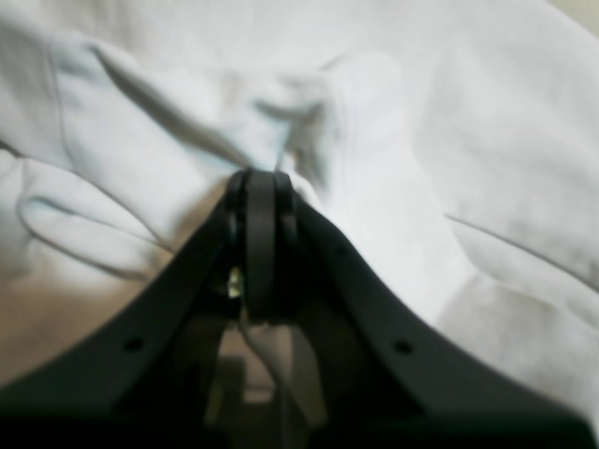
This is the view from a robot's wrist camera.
(1) What's the camera's distance to point column 398, row 248, in inches? Don't use digits.
Solution: Five inches.
(2) What distance separates point column 282, row 33 from the camera, in inches? Don't use digits.
Solution: Five inches.
(3) Is point column 25, row 37 less than 6 inches away from where the picture was taken? (yes/no)
Solution: Yes.
(4) Who's closer to the camera, point column 588, row 120 or point column 426, row 219?
Solution: Point column 426, row 219.
(5) Checking: how far is point column 75, row 315 from point column 588, row 120, in inches? Don't use digits.
Solution: Eight inches.
(6) What's the depth of point column 85, row 52 in this frame, in inches? Don't use digits.
Solution: Four inches.
(7) does point column 75, row 315 exceed 2 inches in distance from the camera
(yes/no)
Solution: Yes.
